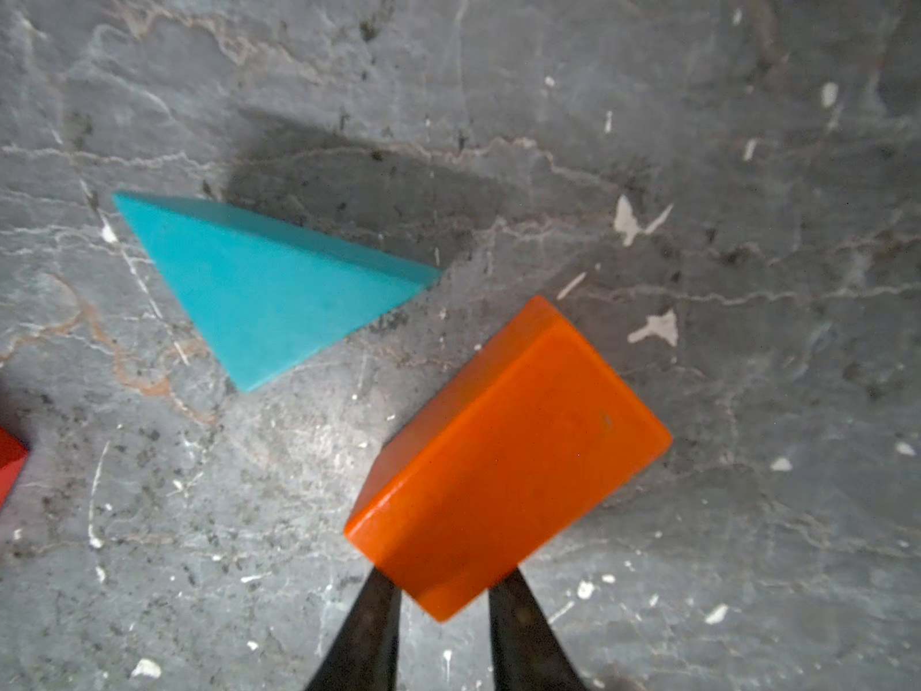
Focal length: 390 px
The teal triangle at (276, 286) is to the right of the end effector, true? No.
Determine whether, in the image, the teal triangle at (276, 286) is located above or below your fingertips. Above.
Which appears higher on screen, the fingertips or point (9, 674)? The fingertips.
